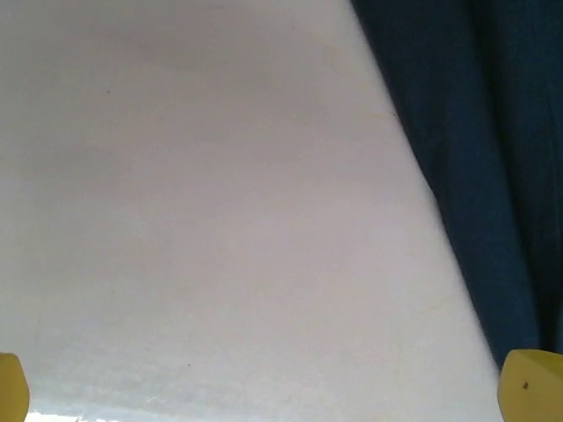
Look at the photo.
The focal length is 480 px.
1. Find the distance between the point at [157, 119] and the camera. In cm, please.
roughly 17.1 cm
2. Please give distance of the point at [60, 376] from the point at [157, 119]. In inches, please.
roughly 3.9 in
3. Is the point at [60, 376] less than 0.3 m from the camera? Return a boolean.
true
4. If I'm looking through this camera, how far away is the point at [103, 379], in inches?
roughly 6.7 in
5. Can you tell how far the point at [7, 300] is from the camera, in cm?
roughly 15.5 cm
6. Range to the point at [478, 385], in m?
roughly 0.242 m
